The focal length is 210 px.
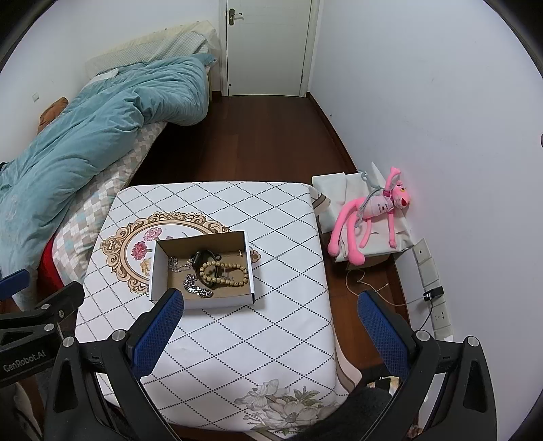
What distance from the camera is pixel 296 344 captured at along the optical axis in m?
0.332

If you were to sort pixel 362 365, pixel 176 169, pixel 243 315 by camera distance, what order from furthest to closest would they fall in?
pixel 176 169 > pixel 362 365 > pixel 243 315

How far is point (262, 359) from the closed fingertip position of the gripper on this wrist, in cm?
26.4

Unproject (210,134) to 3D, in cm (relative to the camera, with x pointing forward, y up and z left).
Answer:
(143.4, 73.3, 45.4)

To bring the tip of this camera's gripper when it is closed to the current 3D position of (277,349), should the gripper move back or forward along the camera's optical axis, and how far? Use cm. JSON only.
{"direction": "forward", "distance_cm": 19.7}

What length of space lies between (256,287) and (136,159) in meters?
0.650

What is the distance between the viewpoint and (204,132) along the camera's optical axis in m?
1.445

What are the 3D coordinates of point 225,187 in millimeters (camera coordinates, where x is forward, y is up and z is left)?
(530, 112, 115)

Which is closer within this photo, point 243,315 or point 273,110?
point 243,315

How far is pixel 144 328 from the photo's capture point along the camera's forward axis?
0.068 m

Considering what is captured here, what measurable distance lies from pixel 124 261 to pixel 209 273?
221 mm

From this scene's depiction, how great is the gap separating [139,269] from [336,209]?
73.2 cm

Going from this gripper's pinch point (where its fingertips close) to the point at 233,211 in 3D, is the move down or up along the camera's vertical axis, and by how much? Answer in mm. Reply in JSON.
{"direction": "up", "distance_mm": 81}

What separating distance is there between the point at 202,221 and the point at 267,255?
0.171 meters

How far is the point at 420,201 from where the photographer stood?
2.090ft

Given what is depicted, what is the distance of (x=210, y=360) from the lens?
306mm

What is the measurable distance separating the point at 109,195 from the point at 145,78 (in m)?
0.939

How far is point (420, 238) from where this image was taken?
2.143ft

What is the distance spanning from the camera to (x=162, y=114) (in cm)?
73.9

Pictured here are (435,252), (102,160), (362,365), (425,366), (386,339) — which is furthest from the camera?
(362,365)

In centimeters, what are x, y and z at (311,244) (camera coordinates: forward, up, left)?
(44.8, -3.1, -9.0)

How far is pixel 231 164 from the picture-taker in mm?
1235

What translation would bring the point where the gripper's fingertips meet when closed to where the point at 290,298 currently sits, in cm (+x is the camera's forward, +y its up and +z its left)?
(25.2, -9.3, -3.7)

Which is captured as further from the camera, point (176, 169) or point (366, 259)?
point (176, 169)

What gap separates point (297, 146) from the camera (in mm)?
1394

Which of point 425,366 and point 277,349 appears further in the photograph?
point 277,349

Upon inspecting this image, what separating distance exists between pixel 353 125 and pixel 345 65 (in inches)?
18.69
